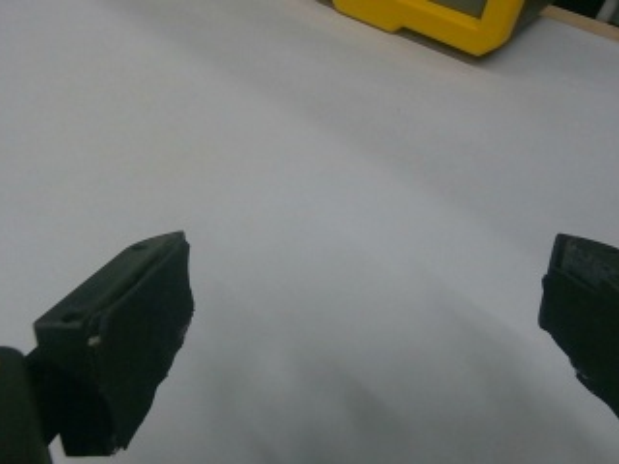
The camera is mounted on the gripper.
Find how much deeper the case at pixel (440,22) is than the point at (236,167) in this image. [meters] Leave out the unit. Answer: 0.077
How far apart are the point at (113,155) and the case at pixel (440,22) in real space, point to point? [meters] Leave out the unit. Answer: 0.221
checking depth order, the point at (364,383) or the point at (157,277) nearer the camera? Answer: point at (157,277)
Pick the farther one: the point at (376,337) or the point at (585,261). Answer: point at (376,337)
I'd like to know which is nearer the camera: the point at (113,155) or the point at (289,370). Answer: point at (289,370)
